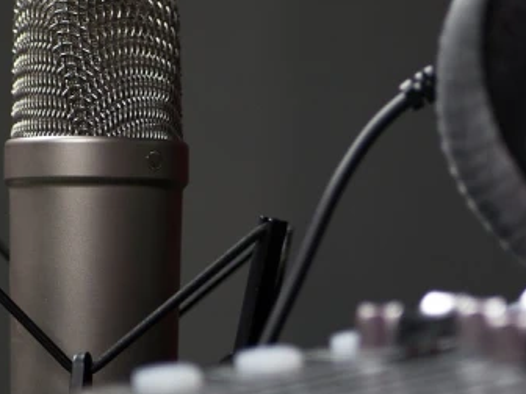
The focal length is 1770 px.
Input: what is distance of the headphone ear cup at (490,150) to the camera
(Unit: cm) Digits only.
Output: 41.6
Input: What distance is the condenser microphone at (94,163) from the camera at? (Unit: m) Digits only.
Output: 0.487
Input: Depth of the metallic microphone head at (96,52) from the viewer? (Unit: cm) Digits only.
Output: 51.2
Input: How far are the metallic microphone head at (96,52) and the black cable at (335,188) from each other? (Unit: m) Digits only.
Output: 0.086
